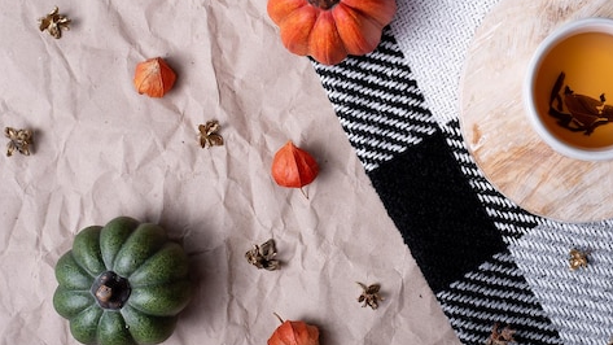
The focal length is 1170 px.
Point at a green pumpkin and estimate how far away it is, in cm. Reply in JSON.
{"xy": [122, 285], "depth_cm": 72.3}
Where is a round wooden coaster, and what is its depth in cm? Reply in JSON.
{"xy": [513, 130], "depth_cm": 69.7}
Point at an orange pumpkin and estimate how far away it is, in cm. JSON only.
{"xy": [331, 0], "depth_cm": 68.9}
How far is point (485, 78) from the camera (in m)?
0.70
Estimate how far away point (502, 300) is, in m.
0.75
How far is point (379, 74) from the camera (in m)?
0.75
